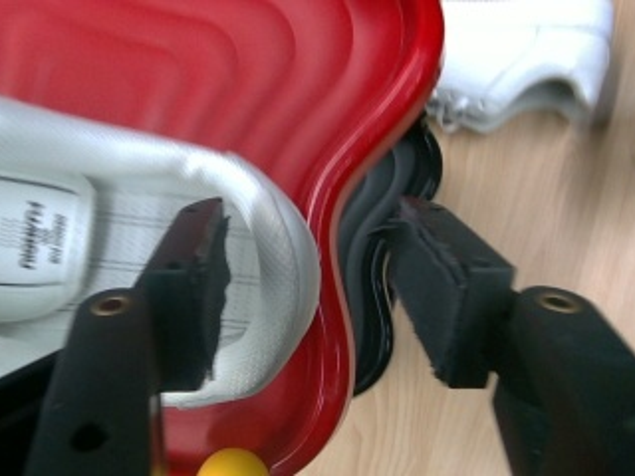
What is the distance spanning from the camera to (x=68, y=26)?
209 millimetres

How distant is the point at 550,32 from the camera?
1.375 ft

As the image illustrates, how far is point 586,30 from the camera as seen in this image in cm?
41.6

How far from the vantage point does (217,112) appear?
21.5 centimetres

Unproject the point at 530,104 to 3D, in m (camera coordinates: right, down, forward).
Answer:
(0.226, -0.143, 0.479)

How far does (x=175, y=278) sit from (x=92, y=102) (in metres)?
0.176

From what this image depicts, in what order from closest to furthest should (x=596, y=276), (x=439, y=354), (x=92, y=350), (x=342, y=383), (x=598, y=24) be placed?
(x=92, y=350) < (x=439, y=354) < (x=342, y=383) < (x=598, y=24) < (x=596, y=276)

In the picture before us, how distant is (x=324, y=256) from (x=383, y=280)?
8.34 inches

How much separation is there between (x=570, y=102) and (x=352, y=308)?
12.02 inches

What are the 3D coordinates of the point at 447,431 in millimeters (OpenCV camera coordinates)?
(137, 206, 471)

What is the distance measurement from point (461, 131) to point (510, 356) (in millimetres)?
468

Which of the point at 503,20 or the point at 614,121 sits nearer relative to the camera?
the point at 503,20

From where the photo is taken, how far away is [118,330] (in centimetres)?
6.7

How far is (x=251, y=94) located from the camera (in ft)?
0.705

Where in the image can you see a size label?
(2,229)

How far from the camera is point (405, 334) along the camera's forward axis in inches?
19.49

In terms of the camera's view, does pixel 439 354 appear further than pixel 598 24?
No

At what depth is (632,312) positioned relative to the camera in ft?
1.449
